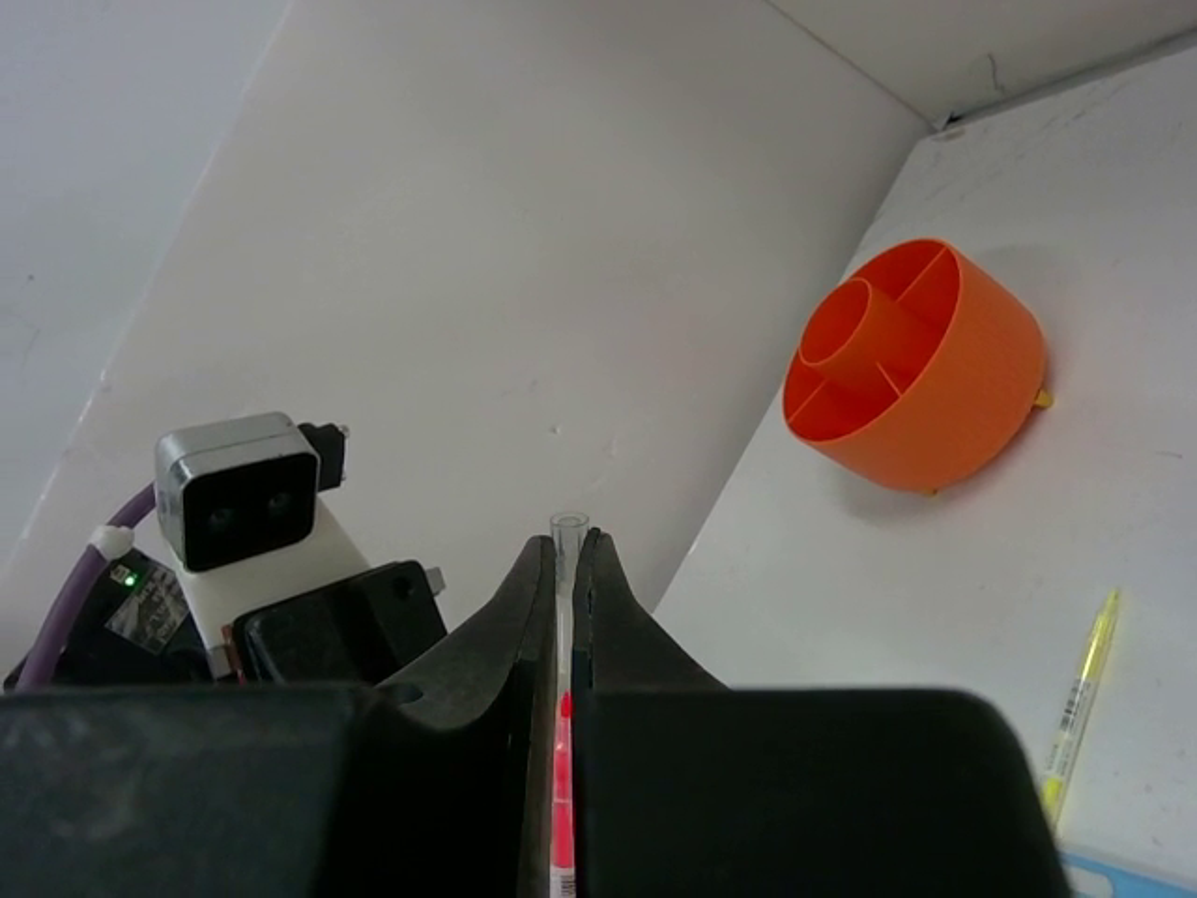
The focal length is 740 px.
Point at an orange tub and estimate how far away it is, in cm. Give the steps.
Position in the image: (921, 360)
Endpoints: (829, 458), (1000, 287)
Size in pixels = √((1000 - 829)² + (458 - 287)²) = 242 px
Real size ≈ 13.5 cm
Distance from the camera = focal length · real size / size in pixels = 740 · 13.5 / 242 = 41.3 cm
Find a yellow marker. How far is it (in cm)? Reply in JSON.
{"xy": [1067, 747], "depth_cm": 33.5}
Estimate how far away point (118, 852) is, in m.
0.030
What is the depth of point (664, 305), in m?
0.728
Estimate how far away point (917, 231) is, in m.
0.650
